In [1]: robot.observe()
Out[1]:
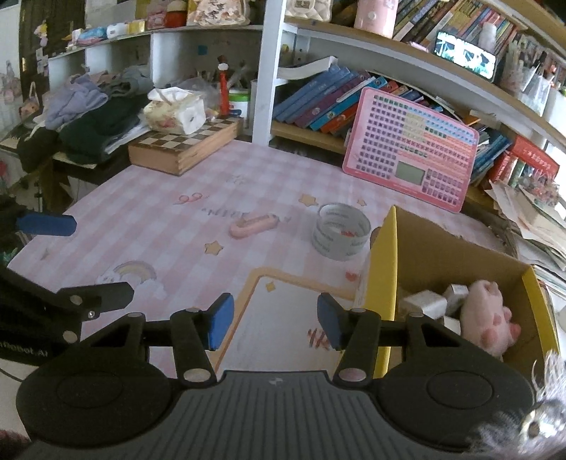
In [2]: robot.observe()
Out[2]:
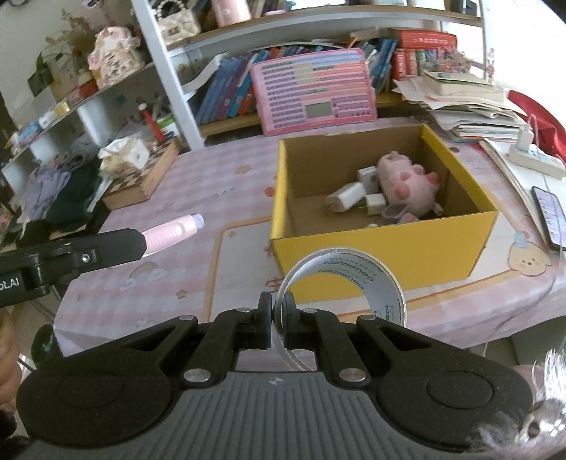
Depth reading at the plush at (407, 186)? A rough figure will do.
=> 319 mm
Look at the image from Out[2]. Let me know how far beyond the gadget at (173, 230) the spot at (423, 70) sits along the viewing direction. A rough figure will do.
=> 420 mm
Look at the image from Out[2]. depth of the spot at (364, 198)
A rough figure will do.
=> 393 mm
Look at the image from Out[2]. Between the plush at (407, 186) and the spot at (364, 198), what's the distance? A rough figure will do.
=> 83 mm
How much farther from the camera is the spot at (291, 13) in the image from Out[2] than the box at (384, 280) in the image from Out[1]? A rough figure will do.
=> 281 mm
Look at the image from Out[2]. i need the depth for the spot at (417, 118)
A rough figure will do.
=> 607 mm
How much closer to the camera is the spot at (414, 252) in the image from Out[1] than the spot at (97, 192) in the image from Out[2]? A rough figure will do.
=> 335 mm
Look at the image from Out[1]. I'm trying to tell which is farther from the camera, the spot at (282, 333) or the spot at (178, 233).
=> The spot at (178, 233)
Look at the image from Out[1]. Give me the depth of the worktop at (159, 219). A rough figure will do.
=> 379 mm
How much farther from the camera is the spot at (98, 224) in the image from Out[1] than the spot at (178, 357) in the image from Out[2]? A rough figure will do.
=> 285 mm
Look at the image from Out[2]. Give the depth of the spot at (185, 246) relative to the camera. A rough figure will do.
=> 443 mm
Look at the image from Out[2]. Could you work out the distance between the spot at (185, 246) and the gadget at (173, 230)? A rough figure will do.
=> 302 mm
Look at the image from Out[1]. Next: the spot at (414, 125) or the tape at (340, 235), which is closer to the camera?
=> The tape at (340, 235)
